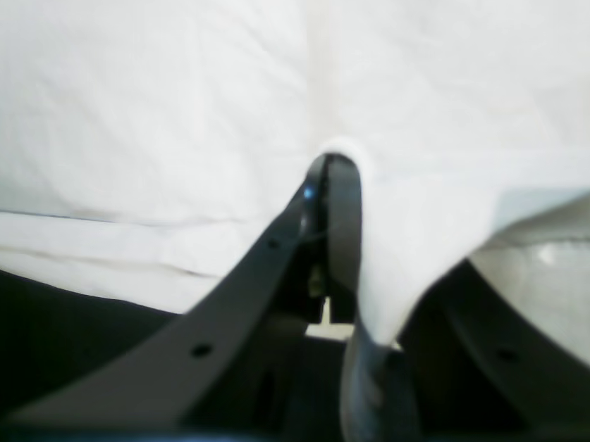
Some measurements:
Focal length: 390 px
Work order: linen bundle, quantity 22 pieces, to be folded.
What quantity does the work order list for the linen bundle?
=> 22 pieces
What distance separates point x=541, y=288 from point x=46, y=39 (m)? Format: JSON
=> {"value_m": 0.417}
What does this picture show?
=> A close-up, blurry view shows dark gripper jaws at a piece of white fabric, with a dark area at the lower left.
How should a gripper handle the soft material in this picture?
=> Pinch a fold gently but firmly, and lift it slowly so it doesn't slip or snag.
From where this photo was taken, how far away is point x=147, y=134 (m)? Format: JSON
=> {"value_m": 0.290}
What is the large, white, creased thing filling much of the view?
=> It is a piece of white fabric, though its exact kind isn't clear.
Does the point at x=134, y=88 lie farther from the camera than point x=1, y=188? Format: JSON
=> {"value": false}
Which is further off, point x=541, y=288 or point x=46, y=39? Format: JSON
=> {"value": "point x=46, y=39"}
